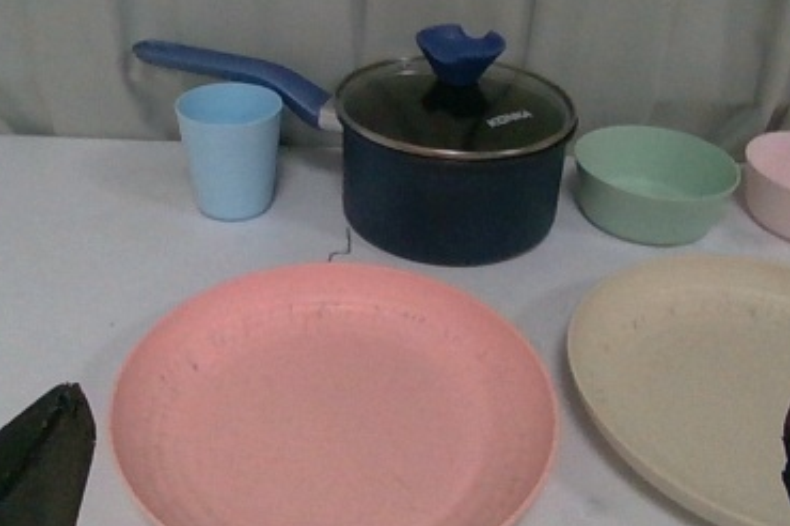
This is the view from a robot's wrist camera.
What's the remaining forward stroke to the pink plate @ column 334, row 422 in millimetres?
The fingertips would draw level with the pink plate @ column 334, row 422 after a forward move of 263 mm.

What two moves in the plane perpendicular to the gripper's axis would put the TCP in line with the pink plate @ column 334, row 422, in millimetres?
In the gripper's own frame, pointing the fingers straight at the pink plate @ column 334, row 422 calls for a shift of 14 mm to the left and 256 mm down.

